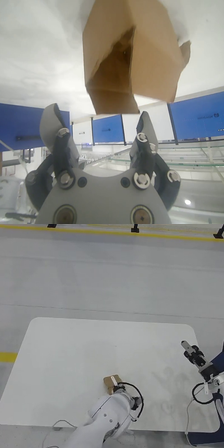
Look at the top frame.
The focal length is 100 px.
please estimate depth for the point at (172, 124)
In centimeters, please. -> 279.2 centimeters
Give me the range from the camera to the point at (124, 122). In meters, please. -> 3.358 meters
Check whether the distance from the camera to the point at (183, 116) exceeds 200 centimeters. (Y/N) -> Y
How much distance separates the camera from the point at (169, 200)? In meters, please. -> 0.067 meters
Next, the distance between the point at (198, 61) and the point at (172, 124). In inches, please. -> 116.6 inches
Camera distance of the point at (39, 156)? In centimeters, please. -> 455.4 centimeters
